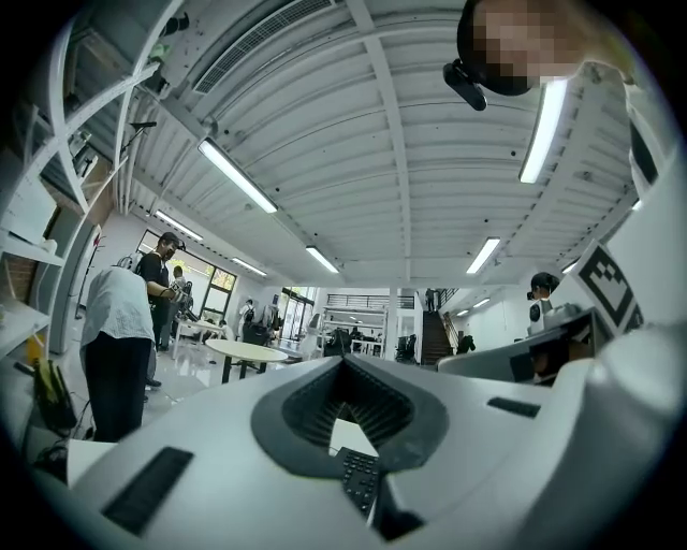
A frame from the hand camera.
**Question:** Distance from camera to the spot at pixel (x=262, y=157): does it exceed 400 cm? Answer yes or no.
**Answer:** No.

